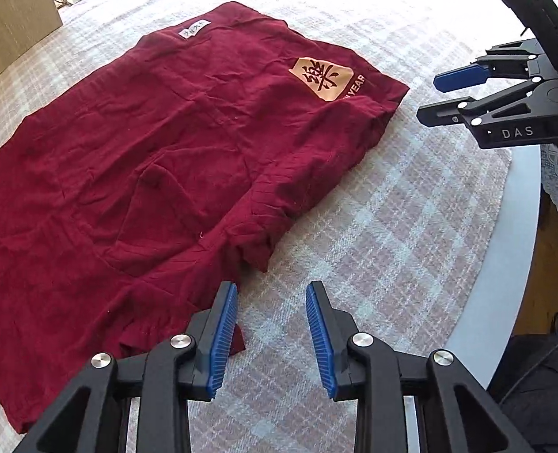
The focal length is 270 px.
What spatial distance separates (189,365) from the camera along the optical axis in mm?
69

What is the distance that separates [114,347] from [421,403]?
0.517 feet

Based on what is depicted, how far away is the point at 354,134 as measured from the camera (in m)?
0.190

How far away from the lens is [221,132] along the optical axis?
0.181 meters

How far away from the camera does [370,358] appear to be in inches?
2.70

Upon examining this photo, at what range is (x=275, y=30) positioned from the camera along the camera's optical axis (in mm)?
224

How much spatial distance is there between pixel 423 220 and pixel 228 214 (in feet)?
0.463

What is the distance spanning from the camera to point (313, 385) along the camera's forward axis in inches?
5.59

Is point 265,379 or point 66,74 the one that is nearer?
point 265,379

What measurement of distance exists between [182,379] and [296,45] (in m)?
0.273

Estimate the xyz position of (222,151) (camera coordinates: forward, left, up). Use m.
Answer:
(0.176, 0.038, 0.050)

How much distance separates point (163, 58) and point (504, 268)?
0.363 m

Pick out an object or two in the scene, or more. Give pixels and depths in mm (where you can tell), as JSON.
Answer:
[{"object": "table", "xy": [515, 227]}, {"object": "dark red shirt", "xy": [135, 183], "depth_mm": 162}]

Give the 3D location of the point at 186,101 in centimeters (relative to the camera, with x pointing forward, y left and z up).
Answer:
(18.5, 7.1, 9.6)

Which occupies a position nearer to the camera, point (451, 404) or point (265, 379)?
point (451, 404)

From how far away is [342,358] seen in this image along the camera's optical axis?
72 mm

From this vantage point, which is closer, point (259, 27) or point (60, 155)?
point (60, 155)

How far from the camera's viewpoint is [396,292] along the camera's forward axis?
16.6 cm
